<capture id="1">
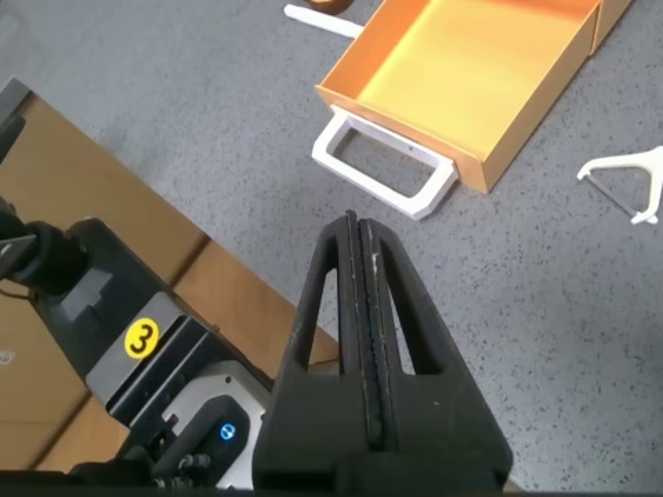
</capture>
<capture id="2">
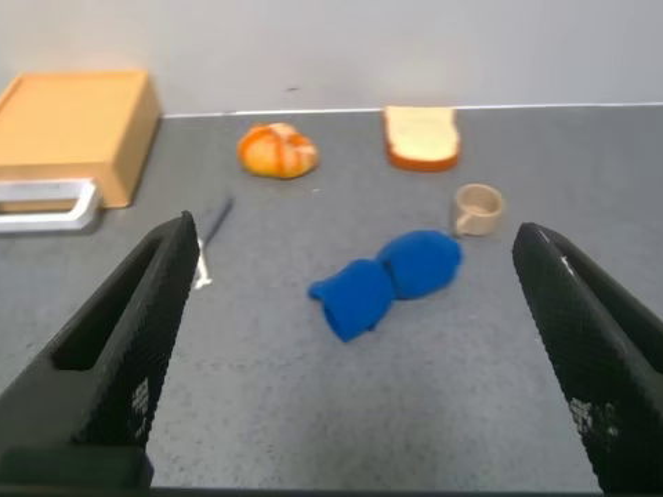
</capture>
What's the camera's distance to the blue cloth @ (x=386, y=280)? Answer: The blue cloth @ (x=386, y=280) appears at a camera distance of 44.2 cm.
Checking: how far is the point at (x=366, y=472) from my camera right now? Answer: The camera sees the point at (x=366, y=472) at a depth of 37.4 cm.
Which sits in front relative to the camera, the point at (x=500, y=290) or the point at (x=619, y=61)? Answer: When the point at (x=500, y=290) and the point at (x=619, y=61) are compared by distance to the camera, the closer is the point at (x=500, y=290).
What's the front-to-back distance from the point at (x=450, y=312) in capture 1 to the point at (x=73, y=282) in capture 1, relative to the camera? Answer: The camera's distance to the point at (x=73, y=282) in capture 1 is greater than its distance to the point at (x=450, y=312) in capture 1 by 20.4 cm.
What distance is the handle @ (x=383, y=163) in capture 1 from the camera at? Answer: Relative to the camera, the handle @ (x=383, y=163) in capture 1 sits at a depth of 47.1 cm.
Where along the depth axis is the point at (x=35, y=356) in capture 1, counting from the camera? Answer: As far as I can tell, the point at (x=35, y=356) in capture 1 is 132.0 cm from the camera.
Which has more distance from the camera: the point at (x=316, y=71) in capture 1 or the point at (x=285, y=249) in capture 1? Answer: Between the point at (x=285, y=249) in capture 1 and the point at (x=316, y=71) in capture 1, the more distant from the lens is the point at (x=316, y=71) in capture 1.
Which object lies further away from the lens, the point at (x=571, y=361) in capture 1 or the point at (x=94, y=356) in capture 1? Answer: Of the point at (x=571, y=361) in capture 1 and the point at (x=94, y=356) in capture 1, the more distant from the viewpoint is the point at (x=94, y=356) in capture 1.
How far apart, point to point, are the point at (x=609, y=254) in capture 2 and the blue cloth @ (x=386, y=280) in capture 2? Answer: The segment joining the point at (x=609, y=254) in capture 2 and the blue cloth @ (x=386, y=280) in capture 2 has a length of 28.6 cm.
